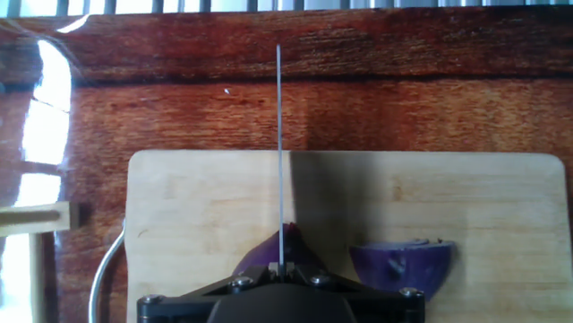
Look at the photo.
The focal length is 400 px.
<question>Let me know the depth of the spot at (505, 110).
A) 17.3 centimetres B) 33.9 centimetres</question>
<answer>B</answer>
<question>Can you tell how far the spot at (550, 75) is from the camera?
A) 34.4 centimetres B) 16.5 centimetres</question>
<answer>A</answer>
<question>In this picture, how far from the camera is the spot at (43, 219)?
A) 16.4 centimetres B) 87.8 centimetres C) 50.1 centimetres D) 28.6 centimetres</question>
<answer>D</answer>
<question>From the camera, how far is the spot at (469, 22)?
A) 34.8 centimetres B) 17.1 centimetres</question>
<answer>A</answer>
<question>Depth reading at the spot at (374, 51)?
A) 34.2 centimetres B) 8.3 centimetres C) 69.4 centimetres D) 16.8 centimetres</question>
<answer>A</answer>
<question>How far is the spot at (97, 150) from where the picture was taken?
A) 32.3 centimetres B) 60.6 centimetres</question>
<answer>A</answer>
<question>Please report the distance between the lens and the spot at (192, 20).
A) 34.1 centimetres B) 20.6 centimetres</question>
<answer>A</answer>
